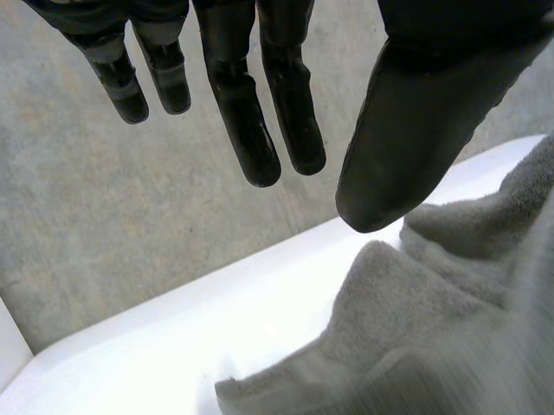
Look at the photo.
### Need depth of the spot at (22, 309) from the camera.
25.0 in

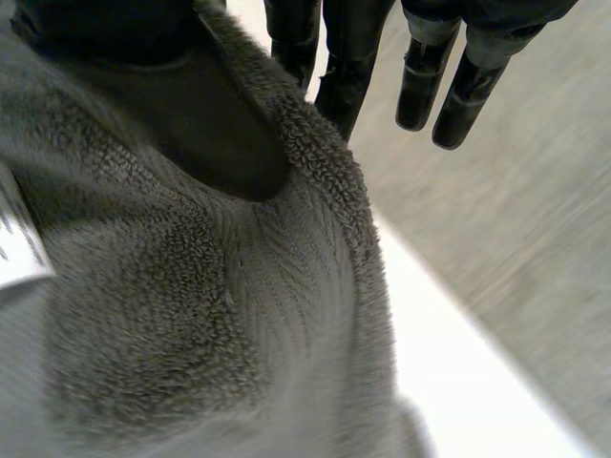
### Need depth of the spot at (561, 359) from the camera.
20.9 in

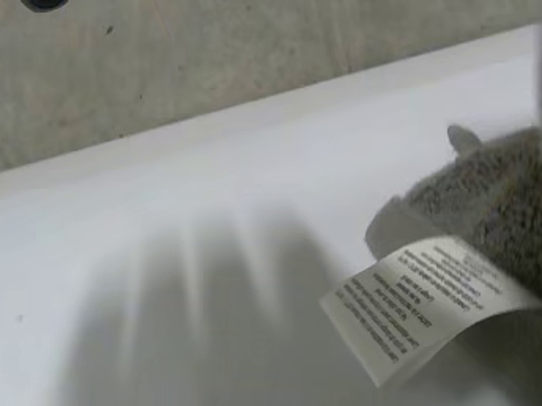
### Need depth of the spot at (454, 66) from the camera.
20.9 in

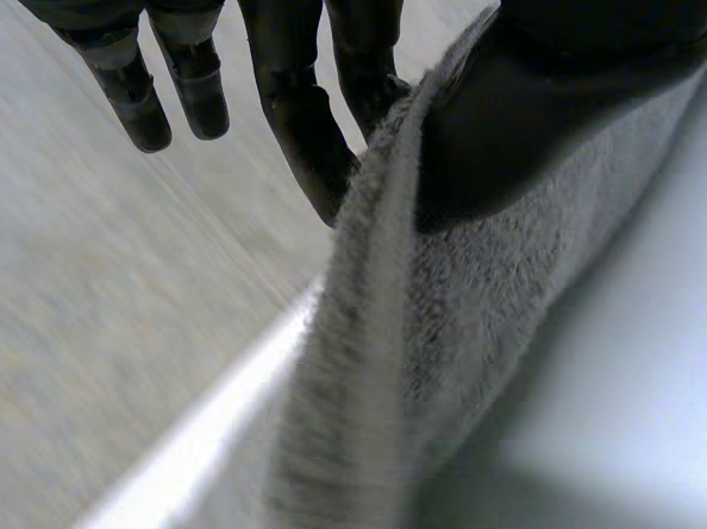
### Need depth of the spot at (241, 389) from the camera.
20.6 in

